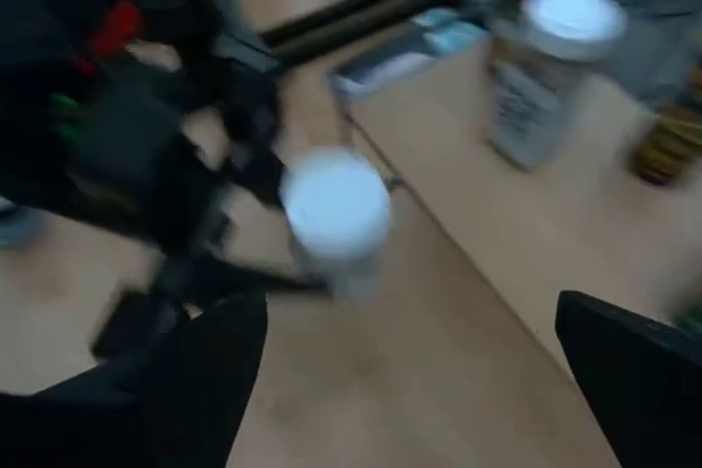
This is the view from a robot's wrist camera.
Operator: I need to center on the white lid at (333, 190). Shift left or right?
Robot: left
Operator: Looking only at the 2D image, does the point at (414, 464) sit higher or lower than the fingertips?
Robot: lower
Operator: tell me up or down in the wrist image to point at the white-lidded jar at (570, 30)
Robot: up
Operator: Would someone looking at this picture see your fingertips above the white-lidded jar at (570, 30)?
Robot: no
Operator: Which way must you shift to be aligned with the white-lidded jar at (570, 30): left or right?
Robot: right
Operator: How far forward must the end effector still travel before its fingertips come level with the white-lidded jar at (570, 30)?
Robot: about 5.8 in
